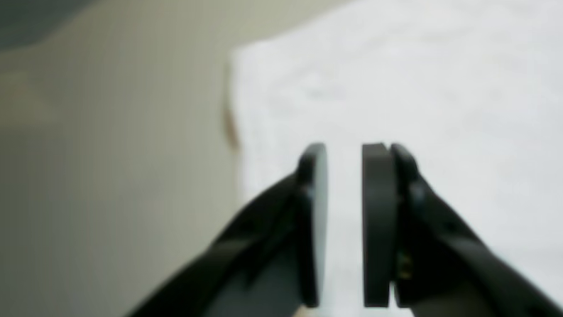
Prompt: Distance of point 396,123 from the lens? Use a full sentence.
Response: In camera coordinates, point 396,123 has a depth of 20 centimeters.

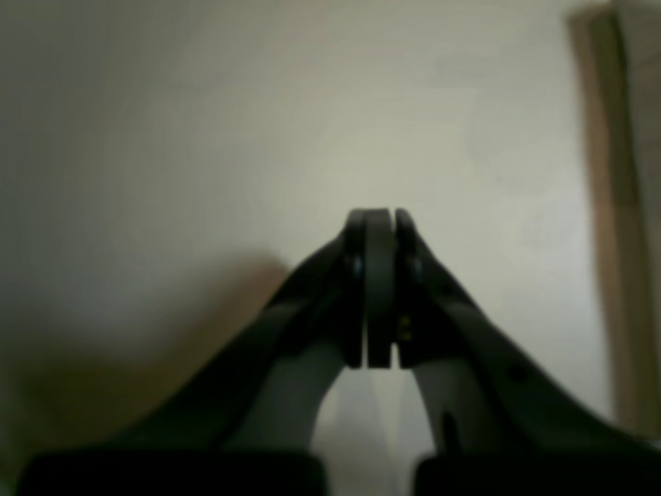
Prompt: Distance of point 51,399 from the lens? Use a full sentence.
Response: In camera coordinates, point 51,399 has a depth of 22 centimeters.

